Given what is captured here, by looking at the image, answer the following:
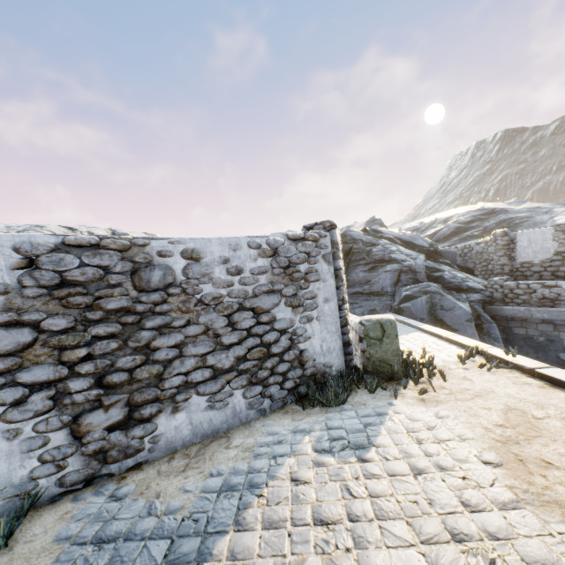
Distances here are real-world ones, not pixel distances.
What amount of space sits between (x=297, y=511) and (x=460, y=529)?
4.37ft

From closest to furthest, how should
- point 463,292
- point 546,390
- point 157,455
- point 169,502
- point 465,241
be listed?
point 169,502 < point 157,455 < point 546,390 < point 463,292 < point 465,241

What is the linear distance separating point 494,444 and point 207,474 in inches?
129

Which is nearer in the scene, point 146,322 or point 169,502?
point 169,502

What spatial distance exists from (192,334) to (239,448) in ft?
5.42

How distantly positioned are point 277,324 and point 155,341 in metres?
1.93

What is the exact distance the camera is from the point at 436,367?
5445 mm

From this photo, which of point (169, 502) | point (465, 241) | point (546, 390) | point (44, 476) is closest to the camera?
point (169, 502)

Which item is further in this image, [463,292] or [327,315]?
[463,292]

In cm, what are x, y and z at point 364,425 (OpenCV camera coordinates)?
(113, 198, 390)

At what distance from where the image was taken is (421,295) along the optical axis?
1223 cm

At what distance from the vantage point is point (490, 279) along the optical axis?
12281mm

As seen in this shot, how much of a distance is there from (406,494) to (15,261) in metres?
4.67

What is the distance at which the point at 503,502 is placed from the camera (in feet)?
7.96

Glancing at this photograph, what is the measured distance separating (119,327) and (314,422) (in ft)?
9.83

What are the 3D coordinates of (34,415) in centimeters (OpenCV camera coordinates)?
(-272, 146, 310)

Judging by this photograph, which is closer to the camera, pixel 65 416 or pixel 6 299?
pixel 6 299

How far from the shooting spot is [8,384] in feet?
9.86

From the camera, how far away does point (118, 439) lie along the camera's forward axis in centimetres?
350

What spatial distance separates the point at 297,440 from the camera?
373 centimetres

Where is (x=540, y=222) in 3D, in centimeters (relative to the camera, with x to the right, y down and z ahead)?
(1868, -437, 2044)

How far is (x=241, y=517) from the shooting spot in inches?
102

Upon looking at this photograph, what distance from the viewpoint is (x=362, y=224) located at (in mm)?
22844
